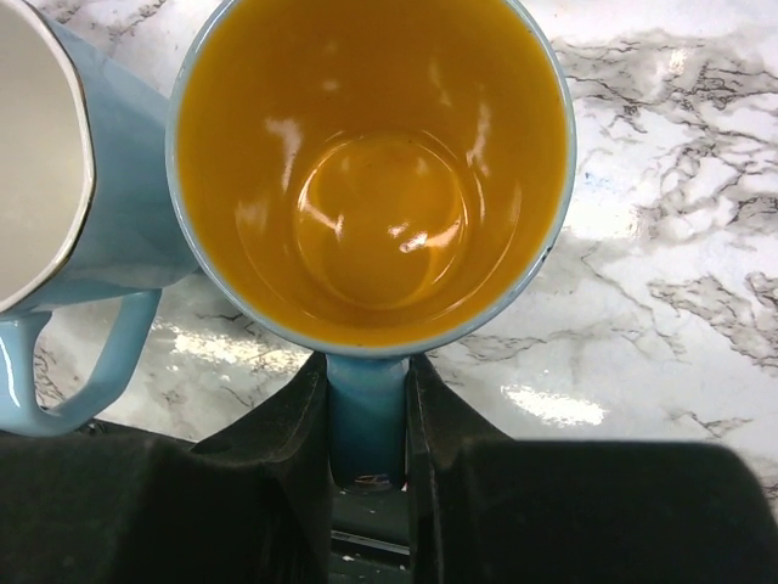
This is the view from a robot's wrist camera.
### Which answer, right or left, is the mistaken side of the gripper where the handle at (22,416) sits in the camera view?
right

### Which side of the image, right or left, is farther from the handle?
right

